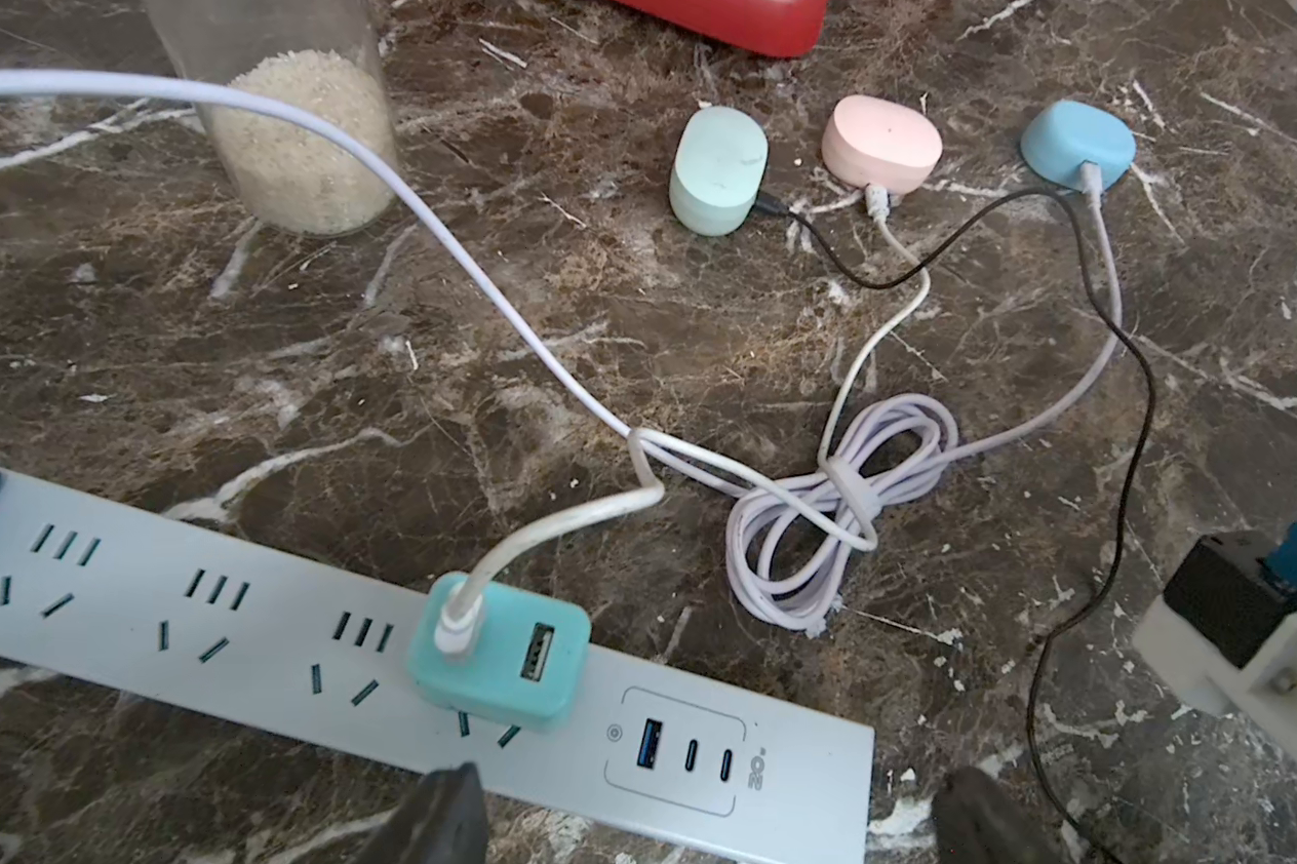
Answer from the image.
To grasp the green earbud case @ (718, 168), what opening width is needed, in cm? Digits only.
4.0
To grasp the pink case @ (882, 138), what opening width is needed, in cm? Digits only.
4.2
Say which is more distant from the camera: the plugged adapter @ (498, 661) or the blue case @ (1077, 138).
blue case
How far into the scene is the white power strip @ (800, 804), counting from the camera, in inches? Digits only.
8.1
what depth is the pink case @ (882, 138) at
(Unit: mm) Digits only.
344
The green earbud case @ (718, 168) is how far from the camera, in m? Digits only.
0.310
